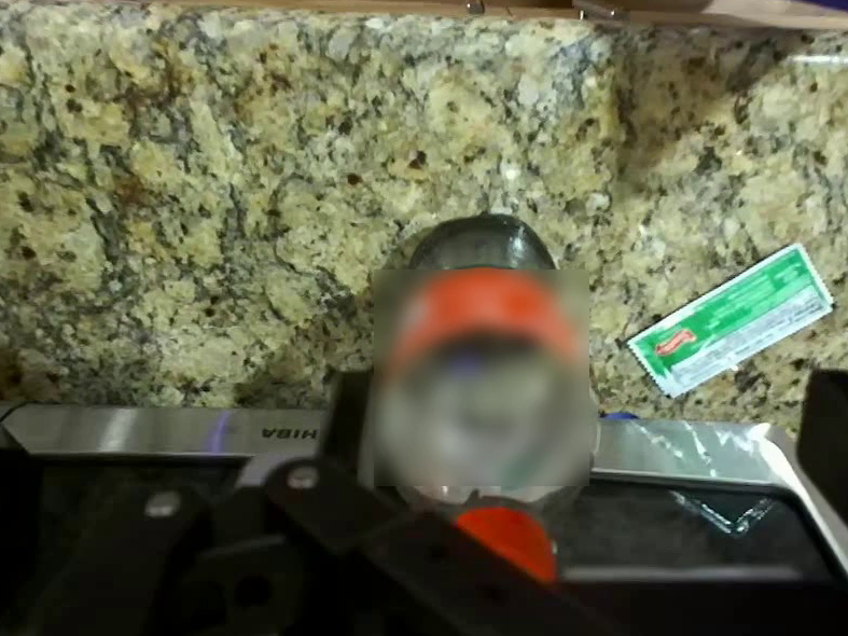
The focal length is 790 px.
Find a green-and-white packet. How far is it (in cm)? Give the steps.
Position in the image: (732, 319)
Edge pixels: (648, 373), (818, 273)
Size in the image = √((818 - 648)² + (373 - 273)²) = 197 px
Actual size ≈ 9.6 cm
Depth = focal length × actual size / size in the image = 790 × 9.6 / 197 = 38.5 cm
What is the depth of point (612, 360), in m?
0.414
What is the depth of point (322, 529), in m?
0.104
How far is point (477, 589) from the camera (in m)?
0.086
